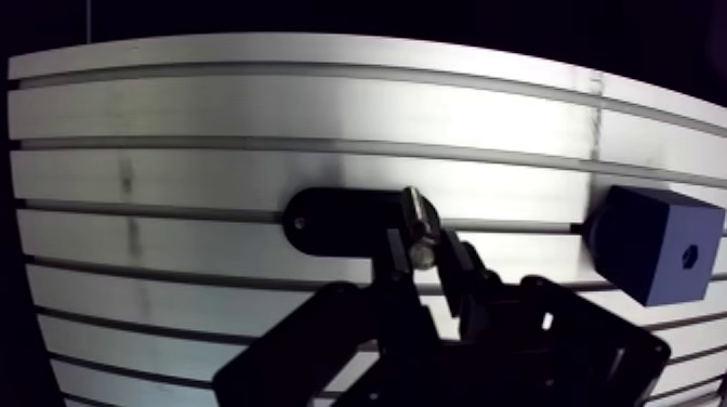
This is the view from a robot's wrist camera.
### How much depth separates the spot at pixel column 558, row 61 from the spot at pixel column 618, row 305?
50 millimetres

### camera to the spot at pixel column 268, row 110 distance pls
262 millimetres

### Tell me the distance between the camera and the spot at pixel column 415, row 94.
262 millimetres

